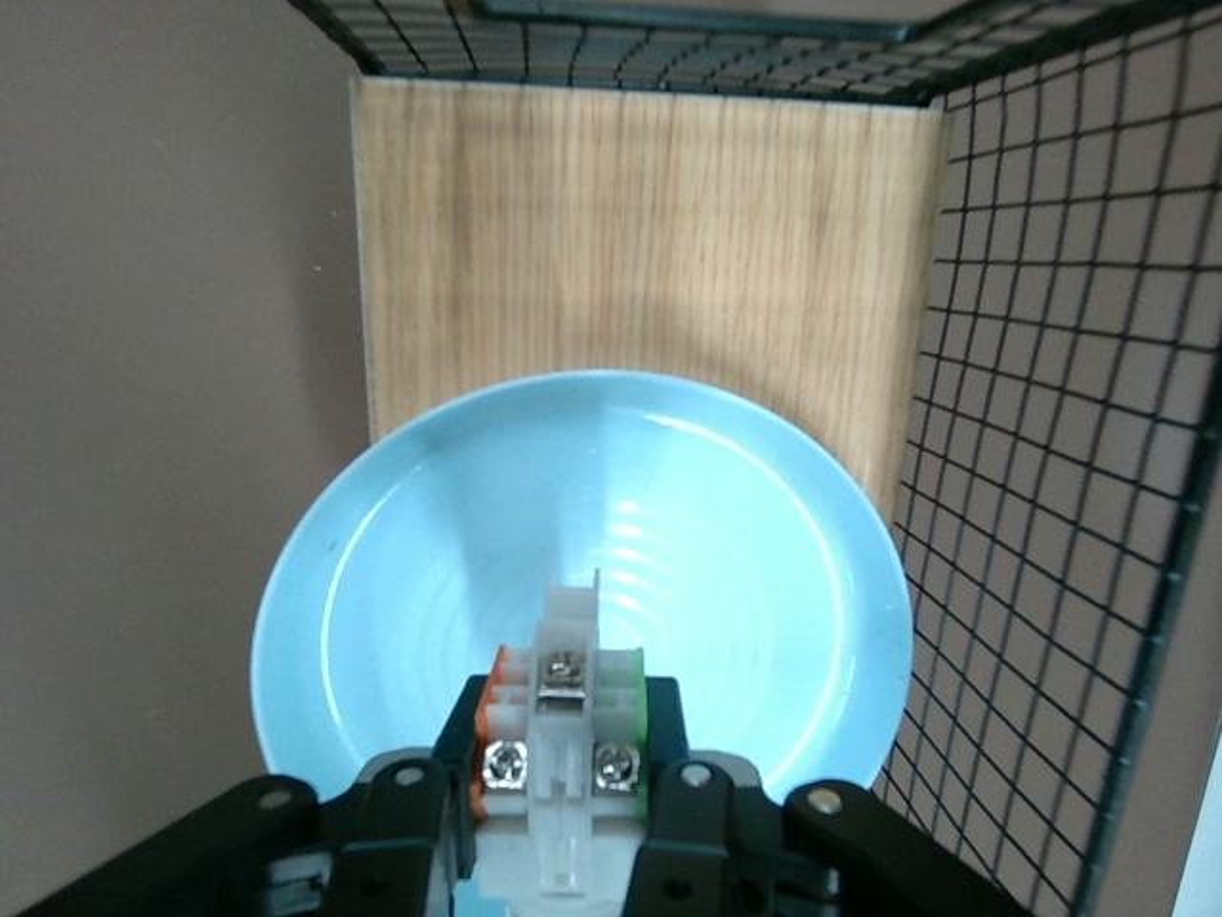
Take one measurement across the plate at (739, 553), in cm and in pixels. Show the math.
Physical size ≈ 16.9 cm
Opposite edges: (268, 584), (905, 584)
Size in the image = 905 - 268 = 637 px
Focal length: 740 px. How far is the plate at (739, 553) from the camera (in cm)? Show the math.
Distance from the camera = focal length × physical size / size in the image = 740 × 16.9 / 637 = 19.6 cm
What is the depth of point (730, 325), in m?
0.201
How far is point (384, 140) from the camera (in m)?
0.178
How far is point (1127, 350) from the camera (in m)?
0.394
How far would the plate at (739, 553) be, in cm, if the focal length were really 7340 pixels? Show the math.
Distance from the camera = focal length × physical size / size in the image = 7340 × 16.9 / 637 = 194.7 cm
